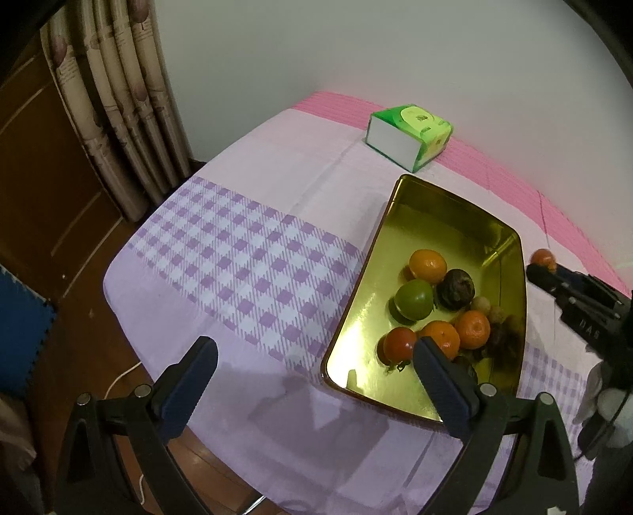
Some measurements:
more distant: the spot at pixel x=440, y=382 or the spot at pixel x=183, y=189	the spot at pixel x=183, y=189
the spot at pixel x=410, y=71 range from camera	34 centimetres
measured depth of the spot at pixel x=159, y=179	85 centimetres
